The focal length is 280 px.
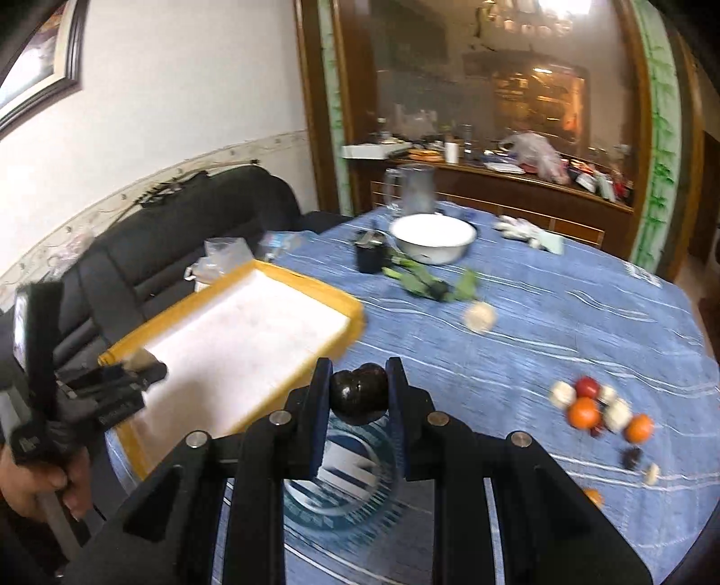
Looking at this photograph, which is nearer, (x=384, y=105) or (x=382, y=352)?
(x=382, y=352)

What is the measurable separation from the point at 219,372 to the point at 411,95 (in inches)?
48.77

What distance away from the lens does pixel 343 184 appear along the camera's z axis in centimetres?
139.2

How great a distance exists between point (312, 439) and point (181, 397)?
281 mm

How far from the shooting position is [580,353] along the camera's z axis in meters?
0.26

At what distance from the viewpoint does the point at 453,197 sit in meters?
0.88

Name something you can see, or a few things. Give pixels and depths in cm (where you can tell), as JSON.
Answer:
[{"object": "white bowl", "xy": [431, 238]}, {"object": "counter", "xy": [562, 324], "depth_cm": 30.0}, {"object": "tray", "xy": [351, 310]}]

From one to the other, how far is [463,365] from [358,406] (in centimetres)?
21.4

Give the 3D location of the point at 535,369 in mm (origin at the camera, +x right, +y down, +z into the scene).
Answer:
(200, 80, 255)

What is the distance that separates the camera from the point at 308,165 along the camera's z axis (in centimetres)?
148.3

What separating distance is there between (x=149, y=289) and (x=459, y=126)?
130.9cm

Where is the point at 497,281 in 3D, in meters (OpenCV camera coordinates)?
(0.219, -0.024, 0.394)

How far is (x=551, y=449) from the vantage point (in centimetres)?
17.9

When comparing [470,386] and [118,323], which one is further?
[118,323]

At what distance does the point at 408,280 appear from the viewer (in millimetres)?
392

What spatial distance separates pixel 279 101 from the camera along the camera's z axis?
1185 mm

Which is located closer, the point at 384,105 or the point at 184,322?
the point at 184,322

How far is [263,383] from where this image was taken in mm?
280
